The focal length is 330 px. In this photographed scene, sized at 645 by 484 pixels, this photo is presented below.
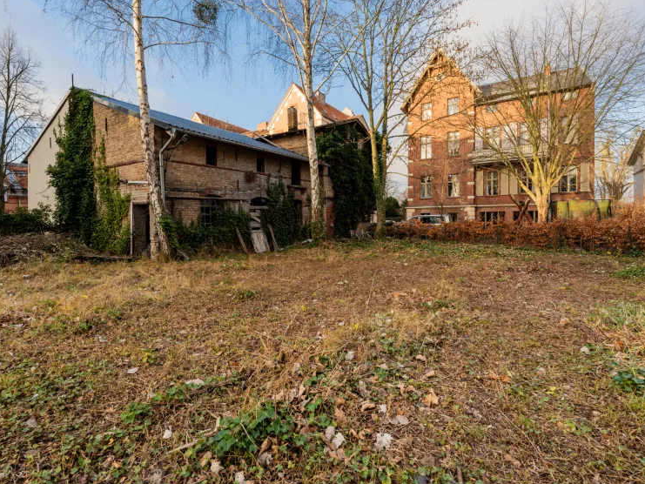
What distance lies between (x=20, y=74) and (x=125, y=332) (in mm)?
22383

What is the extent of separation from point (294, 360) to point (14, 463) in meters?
2.12

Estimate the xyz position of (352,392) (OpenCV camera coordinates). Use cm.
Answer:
(25, 127, 279)

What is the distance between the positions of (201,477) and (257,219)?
1283 centimetres

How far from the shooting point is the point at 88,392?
295 centimetres

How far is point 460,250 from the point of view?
12474 millimetres

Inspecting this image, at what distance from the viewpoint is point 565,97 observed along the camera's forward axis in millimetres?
15420

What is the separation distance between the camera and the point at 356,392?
9.20 ft

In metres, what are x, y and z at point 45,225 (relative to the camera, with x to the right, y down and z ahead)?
(-10.91, -0.63, 12.80)

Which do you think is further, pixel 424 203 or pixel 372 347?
pixel 424 203

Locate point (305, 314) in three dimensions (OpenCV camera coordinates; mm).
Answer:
(-250, 1084, 4906)

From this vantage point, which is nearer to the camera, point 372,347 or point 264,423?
point 264,423

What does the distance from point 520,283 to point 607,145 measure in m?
12.4

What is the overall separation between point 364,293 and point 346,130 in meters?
15.1

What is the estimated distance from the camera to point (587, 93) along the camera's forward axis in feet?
47.9

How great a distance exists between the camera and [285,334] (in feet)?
13.4

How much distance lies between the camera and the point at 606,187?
25.3 m

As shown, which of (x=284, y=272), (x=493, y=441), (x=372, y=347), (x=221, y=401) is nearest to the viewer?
(x=493, y=441)

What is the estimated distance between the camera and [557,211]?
20.2 metres

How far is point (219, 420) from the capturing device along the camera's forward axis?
239 cm

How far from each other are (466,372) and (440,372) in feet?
0.80

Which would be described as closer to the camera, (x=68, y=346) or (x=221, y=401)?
(x=221, y=401)

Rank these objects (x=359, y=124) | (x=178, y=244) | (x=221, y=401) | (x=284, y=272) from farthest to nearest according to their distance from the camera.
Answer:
(x=359, y=124)
(x=178, y=244)
(x=284, y=272)
(x=221, y=401)
